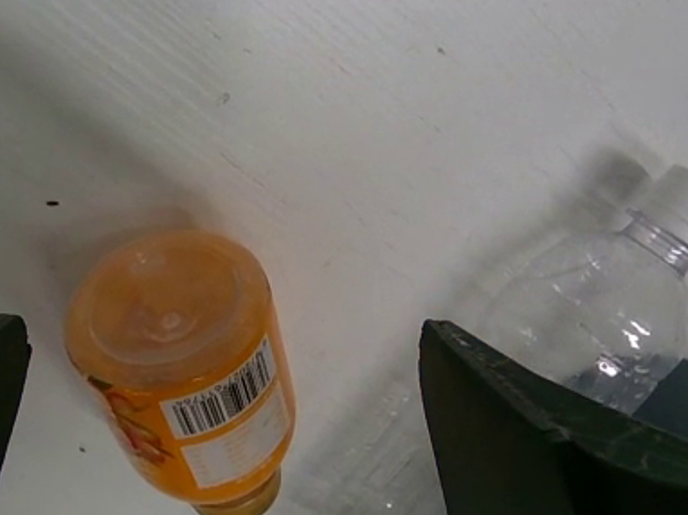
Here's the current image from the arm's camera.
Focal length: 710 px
is the orange bottle near x=172, y=321 thinner than 4 inches across
Yes
